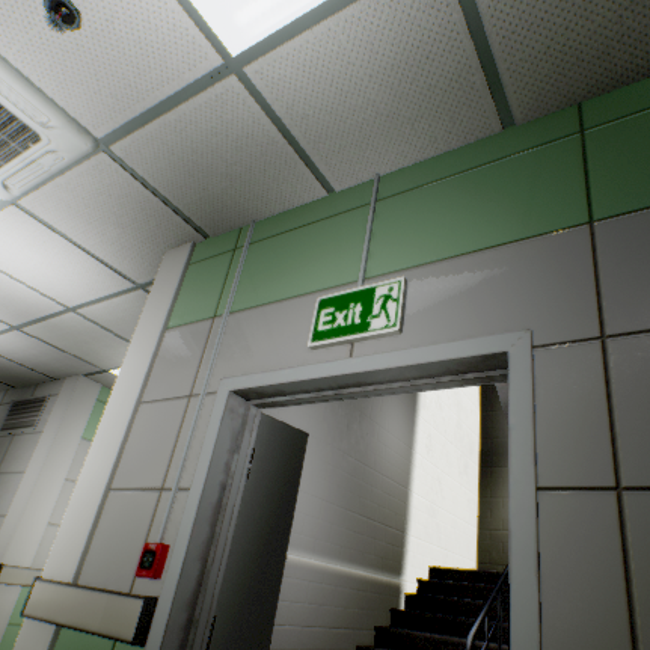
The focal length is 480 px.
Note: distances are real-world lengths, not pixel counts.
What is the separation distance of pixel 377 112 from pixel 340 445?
308cm

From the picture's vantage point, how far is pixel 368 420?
199 inches

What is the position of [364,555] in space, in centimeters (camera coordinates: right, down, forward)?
(39, 229, 454)

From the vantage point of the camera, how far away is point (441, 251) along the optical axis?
2.13 m

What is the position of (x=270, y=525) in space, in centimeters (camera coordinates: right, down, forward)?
(-28, 105, 245)

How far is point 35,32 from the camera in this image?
2.37 metres

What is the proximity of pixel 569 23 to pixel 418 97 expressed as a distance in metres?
0.64

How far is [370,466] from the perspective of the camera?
16.1ft

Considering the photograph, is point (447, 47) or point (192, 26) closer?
point (447, 47)

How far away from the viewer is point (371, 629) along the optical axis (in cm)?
442

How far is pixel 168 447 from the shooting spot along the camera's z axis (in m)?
2.52

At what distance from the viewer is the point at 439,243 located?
2.16 meters

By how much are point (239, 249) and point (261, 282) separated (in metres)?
0.43

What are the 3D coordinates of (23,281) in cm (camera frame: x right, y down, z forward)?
(-249, -33, 432)

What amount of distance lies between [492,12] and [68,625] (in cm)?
314

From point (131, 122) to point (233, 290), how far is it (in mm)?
972

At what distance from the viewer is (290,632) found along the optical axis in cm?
355

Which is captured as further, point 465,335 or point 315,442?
point 315,442

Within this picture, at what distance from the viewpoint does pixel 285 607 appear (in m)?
3.57

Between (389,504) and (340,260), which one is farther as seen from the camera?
(389,504)

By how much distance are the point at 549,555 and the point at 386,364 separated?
0.92 meters

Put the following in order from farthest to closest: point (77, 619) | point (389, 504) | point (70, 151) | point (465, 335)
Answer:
1. point (389, 504)
2. point (70, 151)
3. point (77, 619)
4. point (465, 335)

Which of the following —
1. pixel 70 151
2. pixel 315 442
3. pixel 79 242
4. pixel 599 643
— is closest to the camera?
pixel 599 643
